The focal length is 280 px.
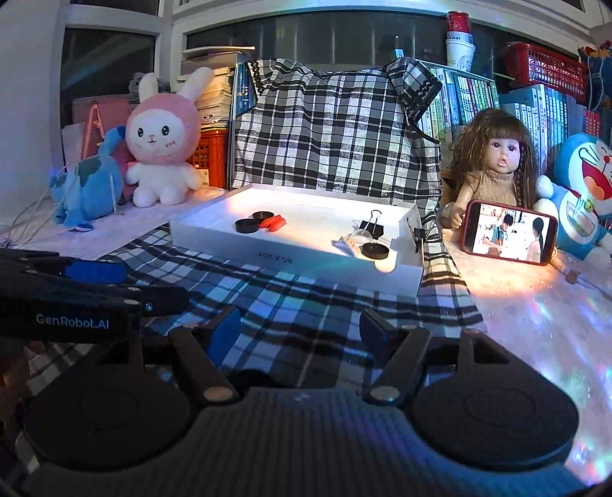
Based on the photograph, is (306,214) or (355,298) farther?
(306,214)

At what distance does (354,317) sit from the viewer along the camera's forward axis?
0.238 metres

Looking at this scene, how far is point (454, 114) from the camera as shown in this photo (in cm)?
49.8

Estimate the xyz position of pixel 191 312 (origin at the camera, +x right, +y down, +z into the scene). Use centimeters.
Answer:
(-9.8, 6.1, 23.3)

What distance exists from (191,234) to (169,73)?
82.5 centimetres

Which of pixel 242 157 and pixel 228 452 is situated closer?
pixel 228 452

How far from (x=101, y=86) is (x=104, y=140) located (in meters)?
0.303

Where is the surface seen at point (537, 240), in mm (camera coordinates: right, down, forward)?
(359, -4, 328)

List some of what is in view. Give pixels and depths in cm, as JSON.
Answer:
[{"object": "black binder clip", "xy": [373, 225], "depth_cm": 39.8}, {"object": "white shallow box", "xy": [291, 263], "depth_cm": 29.4}]

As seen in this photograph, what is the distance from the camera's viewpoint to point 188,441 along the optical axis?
40 mm

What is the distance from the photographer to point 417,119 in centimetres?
44.0

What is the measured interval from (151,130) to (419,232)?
497 mm

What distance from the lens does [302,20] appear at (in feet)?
2.287

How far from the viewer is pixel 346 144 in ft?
1.627

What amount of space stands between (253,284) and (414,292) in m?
0.159

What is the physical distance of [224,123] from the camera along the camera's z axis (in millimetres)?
578

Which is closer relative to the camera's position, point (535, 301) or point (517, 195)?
point (535, 301)

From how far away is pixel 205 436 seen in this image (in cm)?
4.2
